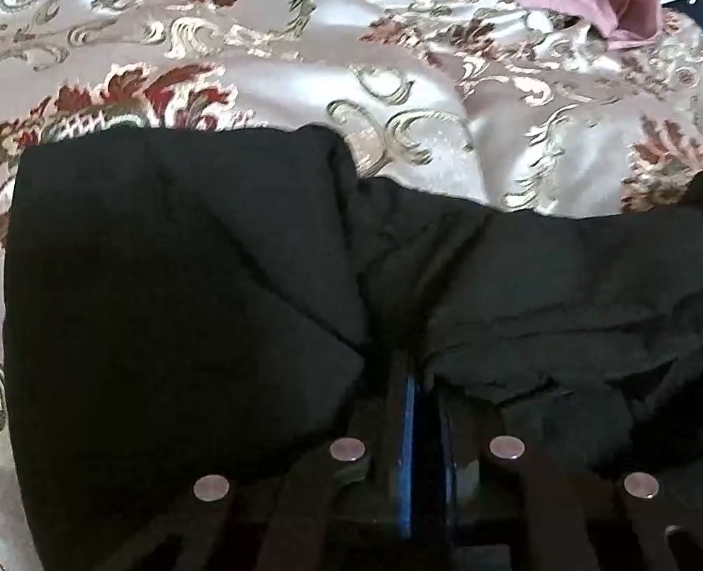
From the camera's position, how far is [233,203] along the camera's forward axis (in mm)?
147

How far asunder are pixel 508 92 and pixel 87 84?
1.033 ft

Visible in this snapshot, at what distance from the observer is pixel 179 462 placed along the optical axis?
10.4cm

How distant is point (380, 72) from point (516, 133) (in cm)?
11.8

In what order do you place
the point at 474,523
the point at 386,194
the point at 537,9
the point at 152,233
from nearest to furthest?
the point at 474,523, the point at 152,233, the point at 386,194, the point at 537,9

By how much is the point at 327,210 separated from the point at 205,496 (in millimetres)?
112

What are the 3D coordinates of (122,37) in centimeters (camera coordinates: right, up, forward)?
(-14.8, 14.6, 21.1)

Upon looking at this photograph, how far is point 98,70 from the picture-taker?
0.622 ft

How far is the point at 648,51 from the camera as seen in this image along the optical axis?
719 millimetres

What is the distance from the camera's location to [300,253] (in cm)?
14.5

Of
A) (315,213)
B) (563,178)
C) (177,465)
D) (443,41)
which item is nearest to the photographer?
(177,465)

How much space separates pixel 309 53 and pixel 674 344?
10.68 inches

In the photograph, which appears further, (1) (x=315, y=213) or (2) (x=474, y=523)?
(1) (x=315, y=213)

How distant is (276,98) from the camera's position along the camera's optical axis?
0.221 metres

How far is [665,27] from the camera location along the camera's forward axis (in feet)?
2.325

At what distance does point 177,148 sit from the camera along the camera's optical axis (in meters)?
0.144

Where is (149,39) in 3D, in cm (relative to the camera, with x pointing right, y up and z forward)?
(-13.1, 14.5, 21.8)

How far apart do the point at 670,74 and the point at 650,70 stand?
0.226 feet

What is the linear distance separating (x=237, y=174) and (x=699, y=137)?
42.3 cm

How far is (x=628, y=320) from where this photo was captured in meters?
0.119

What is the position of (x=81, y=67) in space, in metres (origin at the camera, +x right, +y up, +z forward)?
(-0.156, 0.114, 0.188)

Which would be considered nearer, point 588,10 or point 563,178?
point 563,178

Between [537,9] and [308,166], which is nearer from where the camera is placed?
[308,166]
